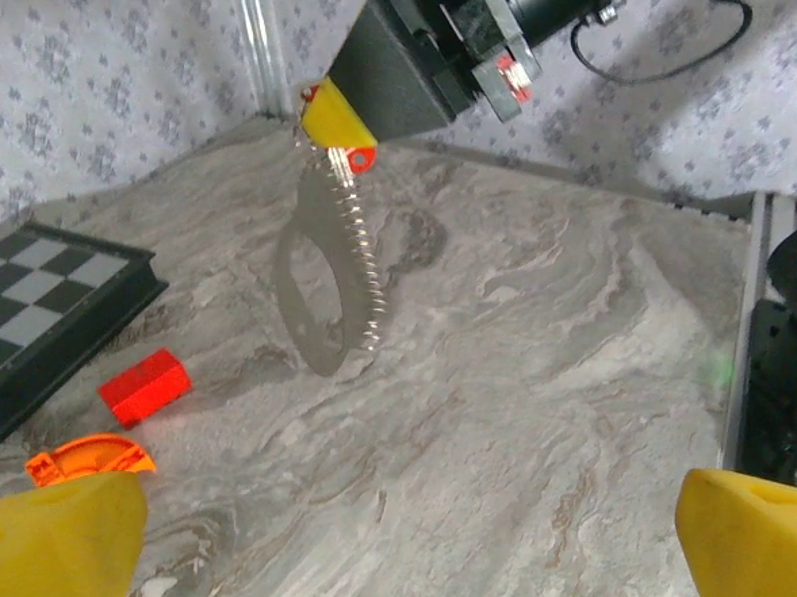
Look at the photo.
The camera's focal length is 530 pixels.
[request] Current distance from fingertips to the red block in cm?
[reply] 37.6 centimeters
